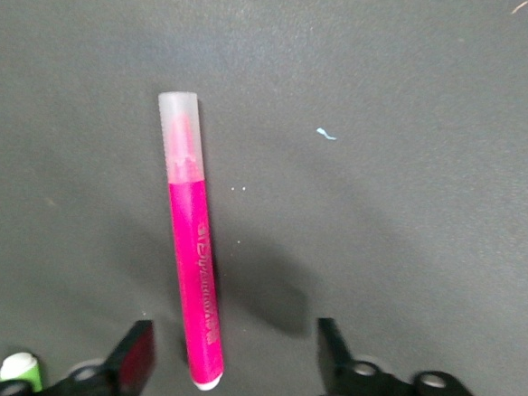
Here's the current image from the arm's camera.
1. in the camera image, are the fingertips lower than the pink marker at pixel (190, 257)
Yes.
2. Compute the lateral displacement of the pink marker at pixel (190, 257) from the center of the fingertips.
19 mm left.
